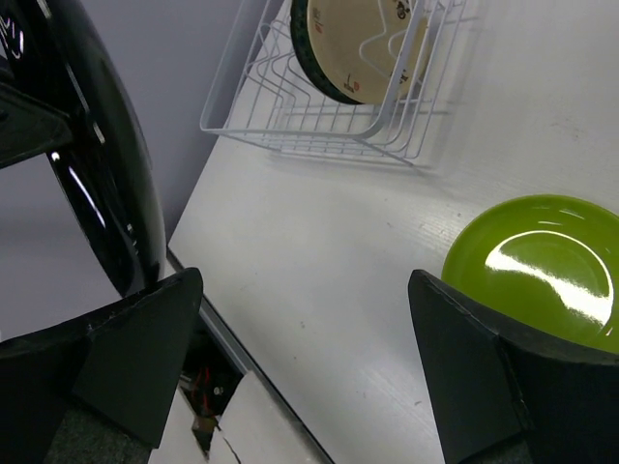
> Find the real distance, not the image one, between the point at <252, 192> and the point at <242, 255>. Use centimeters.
Roughly 10.1 cm.
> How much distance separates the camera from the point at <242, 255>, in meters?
Roughly 0.576 m.
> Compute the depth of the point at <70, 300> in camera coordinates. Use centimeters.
Roughly 71.6 cm.
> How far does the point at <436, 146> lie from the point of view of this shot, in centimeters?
Roughly 40.1 cm.
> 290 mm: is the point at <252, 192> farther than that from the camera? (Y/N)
Y.
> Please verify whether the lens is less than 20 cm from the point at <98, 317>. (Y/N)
Y.
